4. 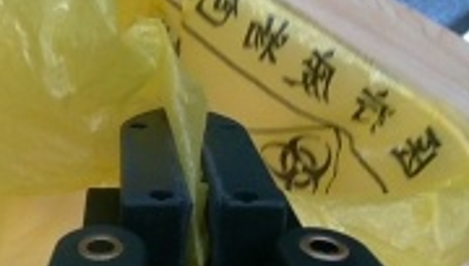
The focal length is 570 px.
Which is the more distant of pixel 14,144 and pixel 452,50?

pixel 452,50

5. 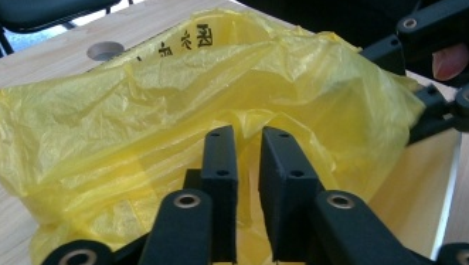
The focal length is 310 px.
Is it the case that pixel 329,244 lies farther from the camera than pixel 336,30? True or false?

false

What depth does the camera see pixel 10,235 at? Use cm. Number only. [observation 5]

23.0

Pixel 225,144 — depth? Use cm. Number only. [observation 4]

9.6

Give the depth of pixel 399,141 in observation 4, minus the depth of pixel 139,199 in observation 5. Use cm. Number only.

4.8

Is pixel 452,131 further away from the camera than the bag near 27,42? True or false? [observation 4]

true

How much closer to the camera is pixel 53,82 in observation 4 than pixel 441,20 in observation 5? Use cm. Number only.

2.9

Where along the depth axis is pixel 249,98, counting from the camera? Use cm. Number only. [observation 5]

13.1

